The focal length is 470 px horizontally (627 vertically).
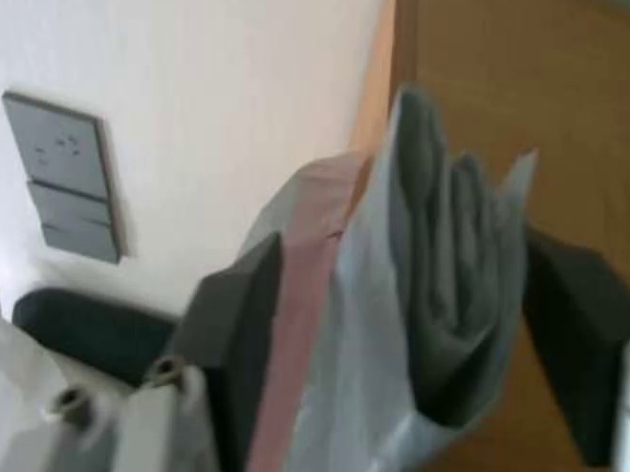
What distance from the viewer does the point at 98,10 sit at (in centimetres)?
39.3

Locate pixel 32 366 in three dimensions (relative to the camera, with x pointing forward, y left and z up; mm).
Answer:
(630, 358, -124)

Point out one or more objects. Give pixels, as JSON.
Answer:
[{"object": "garbage bag", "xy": [435, 278]}]

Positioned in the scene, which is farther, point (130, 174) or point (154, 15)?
point (130, 174)

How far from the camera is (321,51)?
0.377 metres

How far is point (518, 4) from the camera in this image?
0.274m

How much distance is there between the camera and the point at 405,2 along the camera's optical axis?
0.250m

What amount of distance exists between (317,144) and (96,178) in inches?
9.67

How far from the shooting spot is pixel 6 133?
498mm

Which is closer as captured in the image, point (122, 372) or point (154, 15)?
point (154, 15)

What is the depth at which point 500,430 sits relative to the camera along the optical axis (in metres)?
0.144

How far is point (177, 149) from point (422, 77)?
1.025 ft

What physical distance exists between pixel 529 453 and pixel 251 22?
315 mm

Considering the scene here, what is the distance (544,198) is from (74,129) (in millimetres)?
442

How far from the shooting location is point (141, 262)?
1.952ft

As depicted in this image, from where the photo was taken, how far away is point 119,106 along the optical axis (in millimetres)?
452

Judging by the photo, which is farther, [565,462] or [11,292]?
[11,292]

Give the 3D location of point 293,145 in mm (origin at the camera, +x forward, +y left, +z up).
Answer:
(440, 20, 64)
